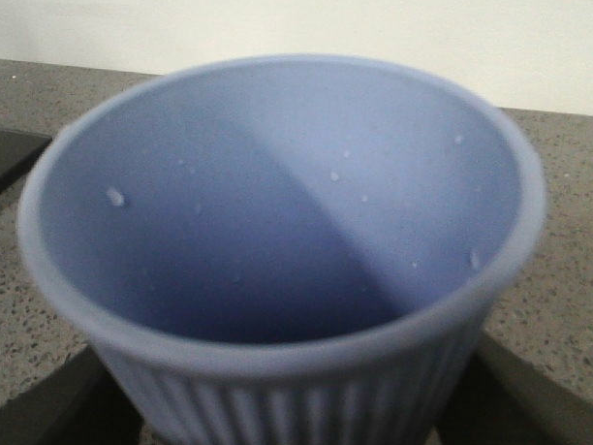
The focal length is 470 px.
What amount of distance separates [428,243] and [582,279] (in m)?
0.12

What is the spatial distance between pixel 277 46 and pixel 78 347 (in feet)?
0.74

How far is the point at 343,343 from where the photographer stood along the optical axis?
5.2 cm

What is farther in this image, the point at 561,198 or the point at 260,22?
the point at 260,22

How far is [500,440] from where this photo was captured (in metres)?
0.08

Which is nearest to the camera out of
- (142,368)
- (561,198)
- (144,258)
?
(142,368)

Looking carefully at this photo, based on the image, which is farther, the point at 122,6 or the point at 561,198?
the point at 122,6

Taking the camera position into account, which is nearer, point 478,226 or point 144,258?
point 478,226

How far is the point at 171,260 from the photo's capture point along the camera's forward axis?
0.385 feet

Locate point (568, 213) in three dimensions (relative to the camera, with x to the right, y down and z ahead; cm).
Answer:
(12.7, -0.4, 22.4)

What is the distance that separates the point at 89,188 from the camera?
0.301 ft

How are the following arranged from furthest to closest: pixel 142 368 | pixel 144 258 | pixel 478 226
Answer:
pixel 144 258
pixel 478 226
pixel 142 368

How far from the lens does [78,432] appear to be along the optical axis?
73 mm

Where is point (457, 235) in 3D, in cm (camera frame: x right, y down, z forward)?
(3.2, 0.2, 9.5)

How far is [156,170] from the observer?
10.7 centimetres

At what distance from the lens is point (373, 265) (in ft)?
0.42

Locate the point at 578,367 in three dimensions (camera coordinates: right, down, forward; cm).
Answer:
(9.7, 5.0, 16.5)

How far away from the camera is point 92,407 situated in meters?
0.08

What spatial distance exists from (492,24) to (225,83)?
0.704ft

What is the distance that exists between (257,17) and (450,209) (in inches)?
10.05

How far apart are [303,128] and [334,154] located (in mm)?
10

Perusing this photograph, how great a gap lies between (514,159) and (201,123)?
0.07 metres

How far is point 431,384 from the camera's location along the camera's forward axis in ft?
0.22
